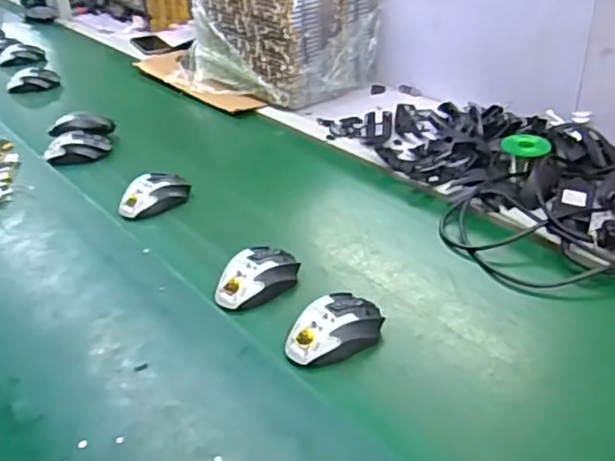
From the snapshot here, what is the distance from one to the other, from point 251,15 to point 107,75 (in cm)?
46.9

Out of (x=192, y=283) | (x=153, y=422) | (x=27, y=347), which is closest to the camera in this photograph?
(x=153, y=422)

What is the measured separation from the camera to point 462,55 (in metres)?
1.21

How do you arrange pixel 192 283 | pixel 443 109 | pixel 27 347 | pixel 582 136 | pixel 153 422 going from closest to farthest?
pixel 153 422 → pixel 27 347 → pixel 192 283 → pixel 582 136 → pixel 443 109

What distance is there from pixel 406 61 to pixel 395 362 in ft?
2.60

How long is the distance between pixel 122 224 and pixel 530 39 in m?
0.72

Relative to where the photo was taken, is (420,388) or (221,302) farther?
(221,302)

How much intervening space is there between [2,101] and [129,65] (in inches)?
11.67

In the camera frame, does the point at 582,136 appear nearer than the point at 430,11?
Yes

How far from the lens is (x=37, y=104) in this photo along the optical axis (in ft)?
4.61

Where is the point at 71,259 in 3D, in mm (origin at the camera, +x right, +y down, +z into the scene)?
(-318, 39, 865)

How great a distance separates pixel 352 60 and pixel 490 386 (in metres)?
0.80

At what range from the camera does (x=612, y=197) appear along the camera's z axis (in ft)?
3.03

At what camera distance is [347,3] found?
1218mm

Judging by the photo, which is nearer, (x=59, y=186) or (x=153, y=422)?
(x=153, y=422)

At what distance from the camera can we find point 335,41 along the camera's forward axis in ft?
4.04

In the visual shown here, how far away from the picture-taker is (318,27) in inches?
47.28

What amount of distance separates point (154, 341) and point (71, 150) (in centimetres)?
52.6

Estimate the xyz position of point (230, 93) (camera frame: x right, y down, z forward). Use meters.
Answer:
(-0.159, -0.283, 1.327)

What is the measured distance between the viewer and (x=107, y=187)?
1.03m

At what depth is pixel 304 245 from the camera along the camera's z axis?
34.39 inches

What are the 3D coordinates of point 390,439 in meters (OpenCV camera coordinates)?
(0.076, 0.190, 0.587)

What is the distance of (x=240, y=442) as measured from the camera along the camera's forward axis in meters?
0.59
